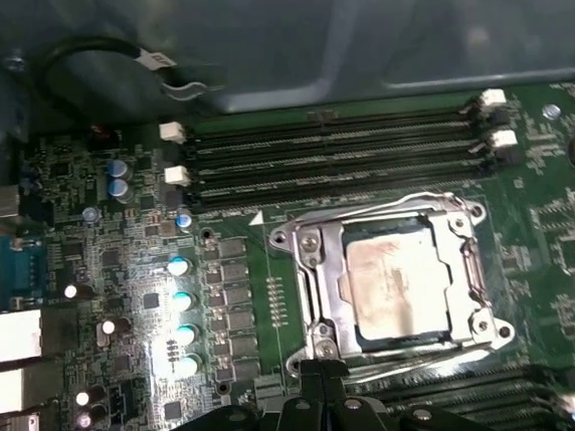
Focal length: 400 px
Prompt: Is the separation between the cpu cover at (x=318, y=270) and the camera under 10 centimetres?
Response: no

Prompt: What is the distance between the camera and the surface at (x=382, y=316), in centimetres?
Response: 16.8 centimetres

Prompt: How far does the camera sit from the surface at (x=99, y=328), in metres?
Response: 0.166 metres

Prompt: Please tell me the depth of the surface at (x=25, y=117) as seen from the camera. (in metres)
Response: 0.150 metres

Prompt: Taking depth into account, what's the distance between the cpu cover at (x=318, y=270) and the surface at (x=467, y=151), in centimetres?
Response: 9.3 centimetres

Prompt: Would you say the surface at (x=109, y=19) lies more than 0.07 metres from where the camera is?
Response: yes

